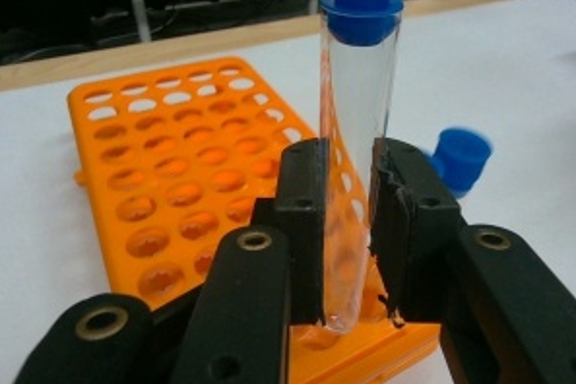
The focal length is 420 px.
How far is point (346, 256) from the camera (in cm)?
8.6
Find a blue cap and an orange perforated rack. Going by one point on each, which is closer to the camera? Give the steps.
Blue cap: at (464, 146), depth: about 12.8 cm
Orange perforated rack: at (187, 127), depth: about 24.9 cm
Comparison: 12.8 < 24.9
Closer: blue cap
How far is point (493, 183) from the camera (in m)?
0.297
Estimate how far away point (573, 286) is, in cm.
23.4
